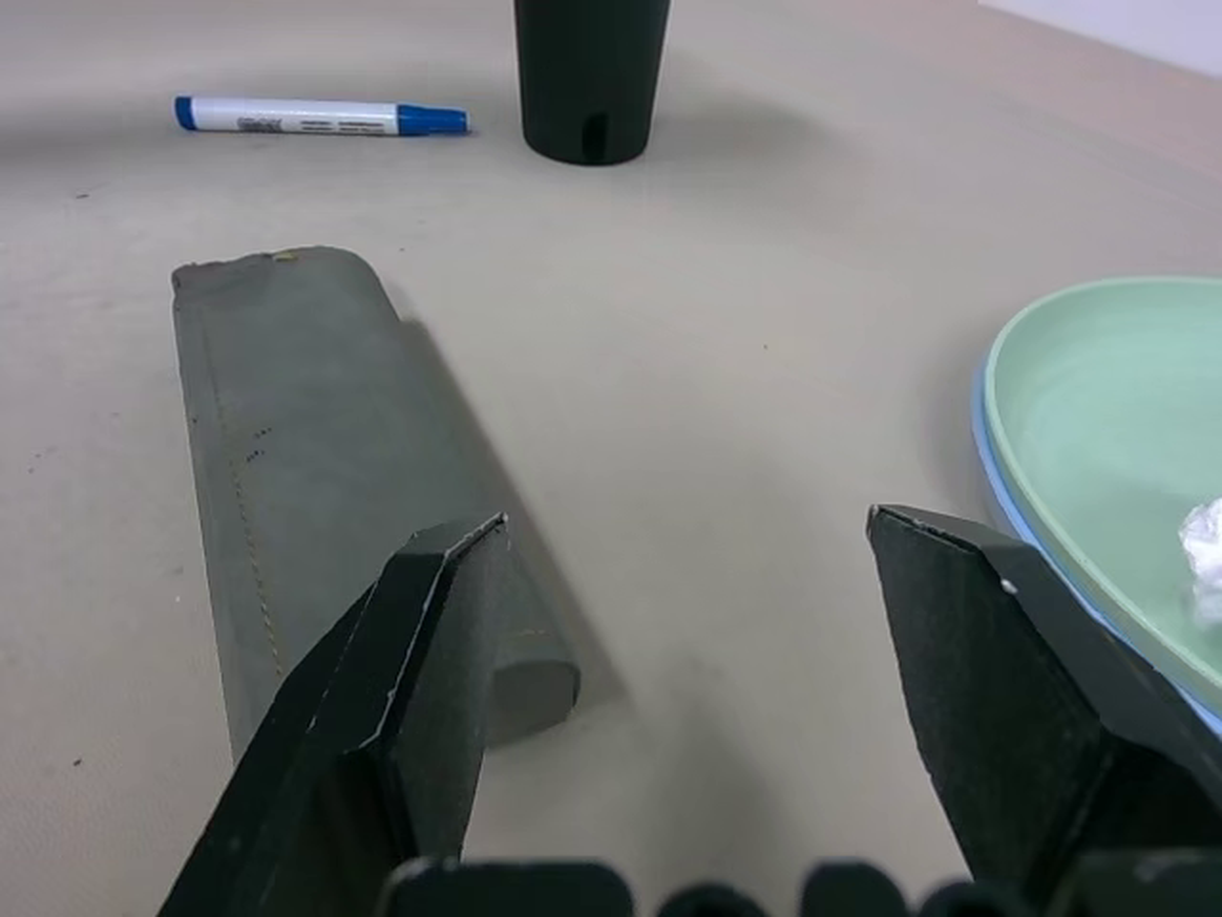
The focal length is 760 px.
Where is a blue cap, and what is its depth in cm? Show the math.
Pixel: (417, 119)
Edges: (398, 120), (466, 120)
Span in pixels = 466 - 398 = 68 px
Physical span ~ 2.7 cm
Depth = focal length * physical span / span in pixels = 760 * 2.7 / 68 = 30.2 cm
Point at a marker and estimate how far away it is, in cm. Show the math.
Pixel: (256, 115)
Edges: (176, 112), (466, 123)
Span in pixels = sqrt((466 - 176)**2 + (123 - 112)**2) = 290 px
Physical span ~ 11.2 cm
Depth = focal length * physical span / span in pixels = 760 * 11.2 / 290 = 29.4 cm
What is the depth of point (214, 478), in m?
0.14
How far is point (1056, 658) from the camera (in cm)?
6.3
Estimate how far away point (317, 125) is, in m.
0.29
